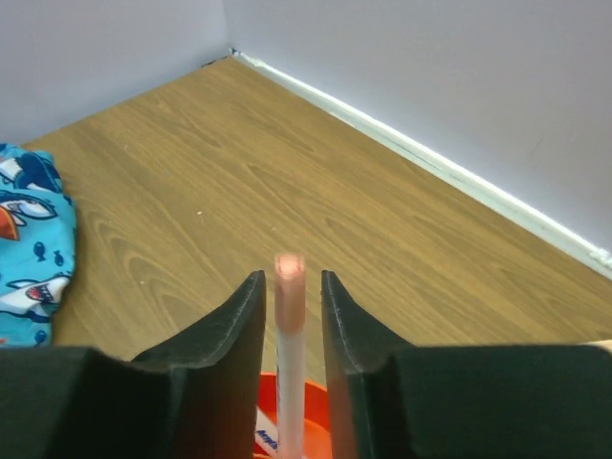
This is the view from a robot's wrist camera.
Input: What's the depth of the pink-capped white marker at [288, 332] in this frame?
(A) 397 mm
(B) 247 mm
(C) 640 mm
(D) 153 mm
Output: (D)
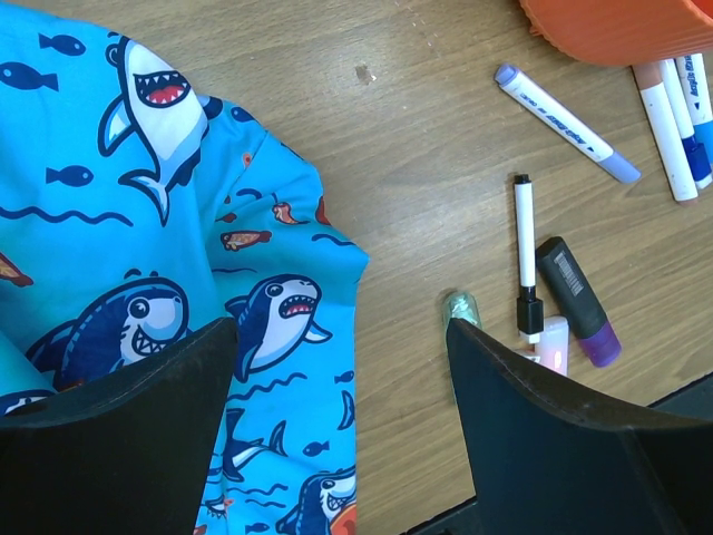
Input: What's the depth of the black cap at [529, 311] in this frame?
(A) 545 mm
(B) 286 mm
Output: (B)
